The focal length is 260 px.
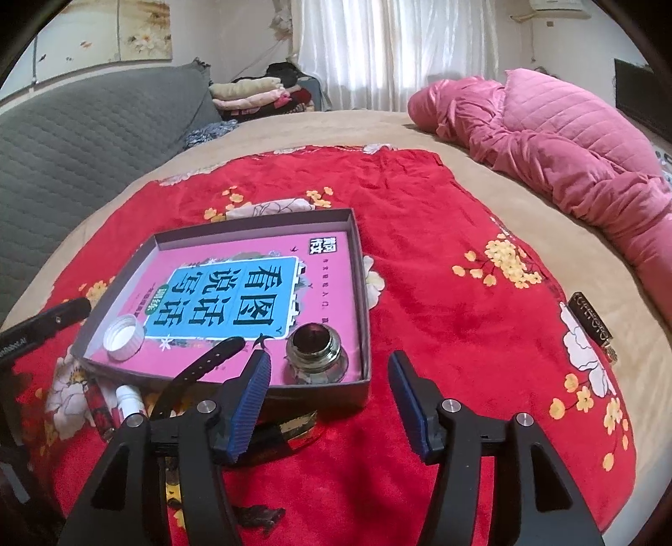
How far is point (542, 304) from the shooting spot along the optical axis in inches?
8.15

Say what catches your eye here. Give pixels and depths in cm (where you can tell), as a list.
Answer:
- white bottle cap (124, 338): 20.4 cm
- small white bottle (129, 398): 15.3 cm
- black strap (201, 370): 13.5 cm
- shallow grey box (251, 221): 31.7 cm
- pink quilted coat (566, 139)
- pink book (328, 269): 26.9 cm

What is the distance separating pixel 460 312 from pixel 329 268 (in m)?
0.14

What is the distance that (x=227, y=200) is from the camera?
41.2 cm

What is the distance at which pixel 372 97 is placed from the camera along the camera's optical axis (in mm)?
2095

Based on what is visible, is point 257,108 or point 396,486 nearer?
point 396,486

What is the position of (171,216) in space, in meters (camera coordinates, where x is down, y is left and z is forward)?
(-0.136, 0.305, 0.416)

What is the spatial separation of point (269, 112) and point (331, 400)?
1905mm

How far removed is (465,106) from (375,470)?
0.91 meters

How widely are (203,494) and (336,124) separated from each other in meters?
1.23

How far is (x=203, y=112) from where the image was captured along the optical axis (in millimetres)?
1214

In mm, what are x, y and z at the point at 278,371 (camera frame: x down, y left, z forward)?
(62, 40, 184)

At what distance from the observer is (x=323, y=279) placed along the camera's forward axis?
257mm

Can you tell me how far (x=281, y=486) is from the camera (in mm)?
128

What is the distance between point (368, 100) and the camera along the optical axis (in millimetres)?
2129

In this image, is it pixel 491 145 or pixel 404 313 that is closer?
pixel 404 313

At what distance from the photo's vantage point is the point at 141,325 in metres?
0.23

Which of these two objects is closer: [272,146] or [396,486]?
[396,486]
